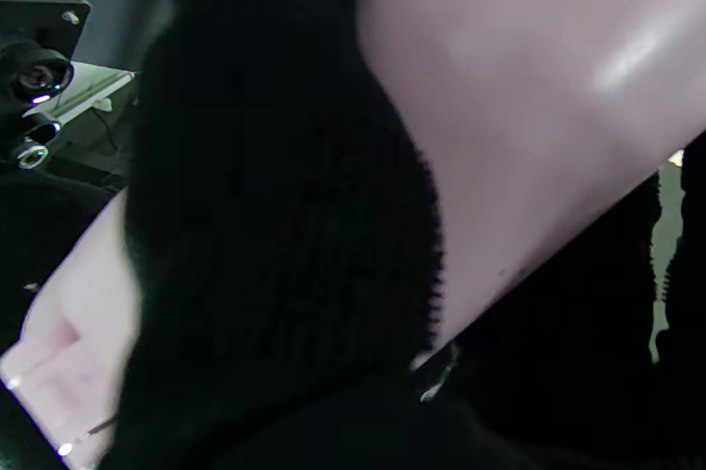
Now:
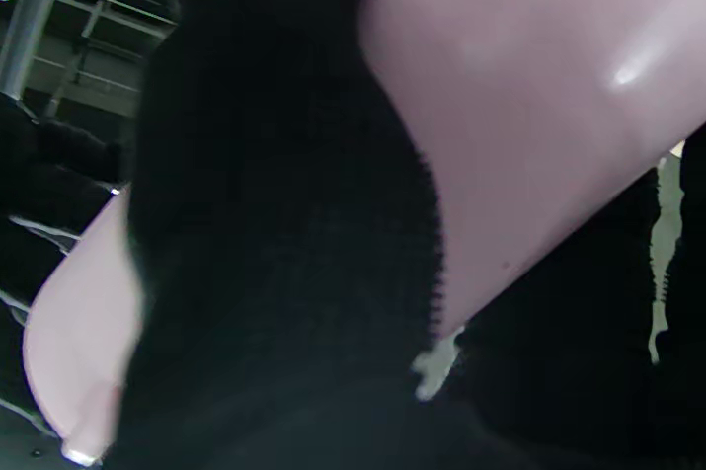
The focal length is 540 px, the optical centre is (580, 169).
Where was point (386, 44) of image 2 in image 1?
moved
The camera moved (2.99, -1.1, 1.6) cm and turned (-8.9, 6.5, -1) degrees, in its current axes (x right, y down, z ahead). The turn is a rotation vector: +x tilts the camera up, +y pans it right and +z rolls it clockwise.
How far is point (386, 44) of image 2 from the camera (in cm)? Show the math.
Same point in image 1: it moved, so can't triangulate
Estimated depth ≈ 8.5 cm
